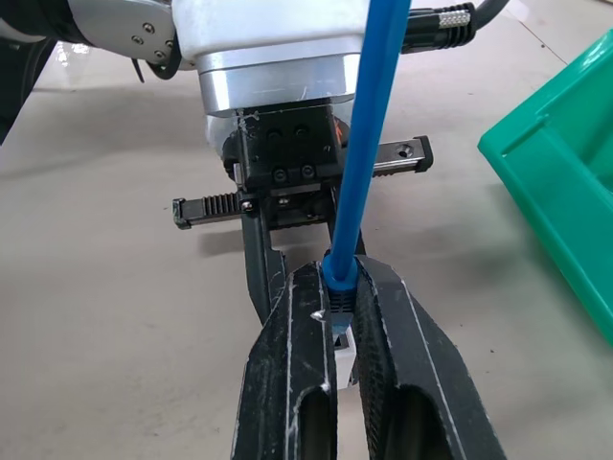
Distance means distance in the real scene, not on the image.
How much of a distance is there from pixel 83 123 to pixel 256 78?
0.195 m

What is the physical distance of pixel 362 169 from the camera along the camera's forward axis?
0.069m

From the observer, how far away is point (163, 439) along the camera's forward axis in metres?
0.131

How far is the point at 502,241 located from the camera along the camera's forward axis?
17.6 centimetres

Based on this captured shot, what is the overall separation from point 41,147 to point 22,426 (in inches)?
6.37

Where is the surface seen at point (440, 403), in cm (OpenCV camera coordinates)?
(2.1, 2.6, 5.6)

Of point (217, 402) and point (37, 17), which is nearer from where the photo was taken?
point (217, 402)

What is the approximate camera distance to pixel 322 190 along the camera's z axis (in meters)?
0.142

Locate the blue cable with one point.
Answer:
[369, 145]

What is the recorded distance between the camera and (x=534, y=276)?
0.165 meters

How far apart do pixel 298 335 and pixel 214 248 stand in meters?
0.118

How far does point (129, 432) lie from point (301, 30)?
141 mm

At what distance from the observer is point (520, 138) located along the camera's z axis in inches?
6.16

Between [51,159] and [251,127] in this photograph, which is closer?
[251,127]

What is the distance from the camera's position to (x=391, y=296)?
0.241 feet

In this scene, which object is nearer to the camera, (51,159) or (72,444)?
(72,444)

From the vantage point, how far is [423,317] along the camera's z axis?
69 millimetres

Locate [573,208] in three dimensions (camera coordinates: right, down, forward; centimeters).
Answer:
(10.5, -0.9, 14.6)
